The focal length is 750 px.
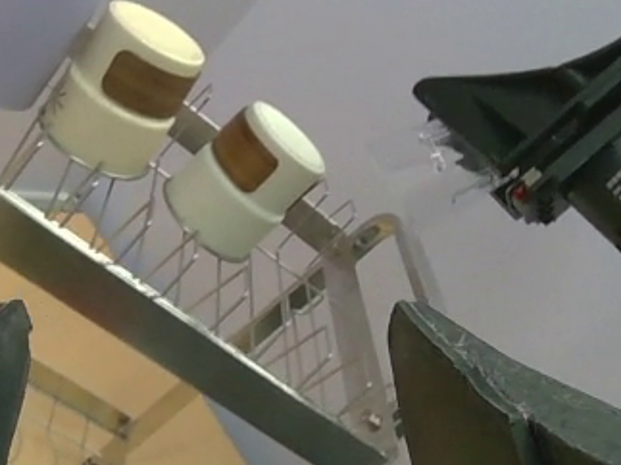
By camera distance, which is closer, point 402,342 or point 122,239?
point 402,342

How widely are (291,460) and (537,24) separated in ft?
1.896

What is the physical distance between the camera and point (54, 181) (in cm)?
98.5

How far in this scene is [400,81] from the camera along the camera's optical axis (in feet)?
2.875

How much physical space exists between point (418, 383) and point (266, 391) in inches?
9.98

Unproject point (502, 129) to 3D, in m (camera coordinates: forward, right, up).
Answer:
(0.419, 0.103, 0.056)

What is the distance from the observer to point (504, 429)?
8.8cm

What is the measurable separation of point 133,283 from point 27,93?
14.9 cm

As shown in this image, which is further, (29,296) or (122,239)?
(122,239)

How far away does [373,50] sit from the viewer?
890 millimetres

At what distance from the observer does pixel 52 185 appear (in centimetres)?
98.9

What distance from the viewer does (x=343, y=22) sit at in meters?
0.907

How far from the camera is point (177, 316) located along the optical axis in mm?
349

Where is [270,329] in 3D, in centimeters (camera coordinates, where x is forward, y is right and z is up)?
(64.5, -3.6, -8.3)

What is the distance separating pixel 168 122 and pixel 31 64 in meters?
0.086

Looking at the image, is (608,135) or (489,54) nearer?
(608,135)

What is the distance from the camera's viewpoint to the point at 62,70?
43.2 centimetres

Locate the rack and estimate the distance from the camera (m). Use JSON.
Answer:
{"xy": [99, 262], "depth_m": 0.330}
